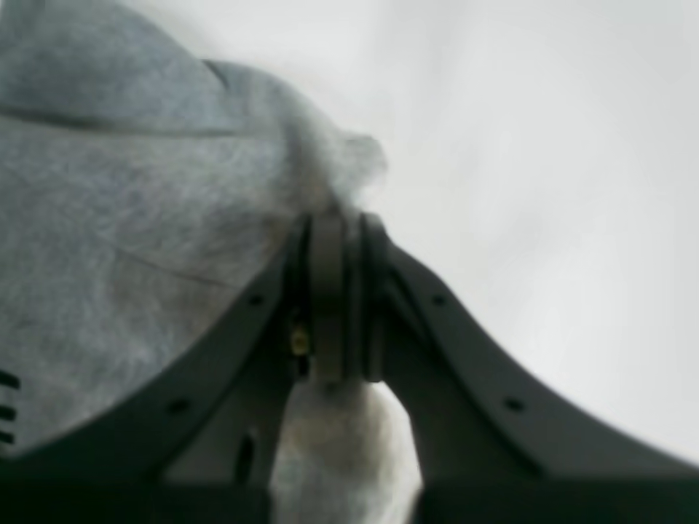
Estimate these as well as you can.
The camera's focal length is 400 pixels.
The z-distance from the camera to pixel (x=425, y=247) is twenty-one centimetres.
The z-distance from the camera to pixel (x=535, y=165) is twenty-three centimetres.
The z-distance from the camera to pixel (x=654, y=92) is twenty-three centimetres.
